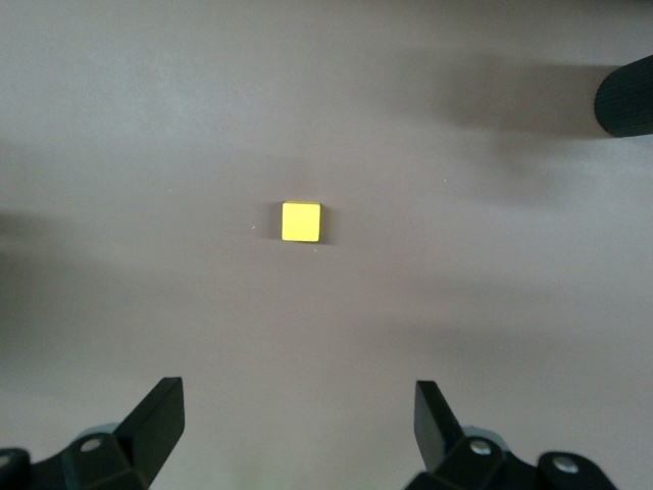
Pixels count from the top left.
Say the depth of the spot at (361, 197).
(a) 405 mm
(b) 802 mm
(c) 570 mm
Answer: c
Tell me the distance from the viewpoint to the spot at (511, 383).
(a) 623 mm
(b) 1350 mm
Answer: a
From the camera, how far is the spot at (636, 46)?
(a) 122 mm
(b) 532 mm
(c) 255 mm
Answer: b
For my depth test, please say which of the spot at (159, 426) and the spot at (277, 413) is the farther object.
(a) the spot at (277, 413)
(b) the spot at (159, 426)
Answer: a
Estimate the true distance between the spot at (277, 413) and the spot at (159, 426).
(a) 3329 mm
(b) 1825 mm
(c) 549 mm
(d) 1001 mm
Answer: c
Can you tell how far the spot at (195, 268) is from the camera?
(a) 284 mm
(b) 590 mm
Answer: b
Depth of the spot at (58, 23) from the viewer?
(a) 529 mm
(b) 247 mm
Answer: a
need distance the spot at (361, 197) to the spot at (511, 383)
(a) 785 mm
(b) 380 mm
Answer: b
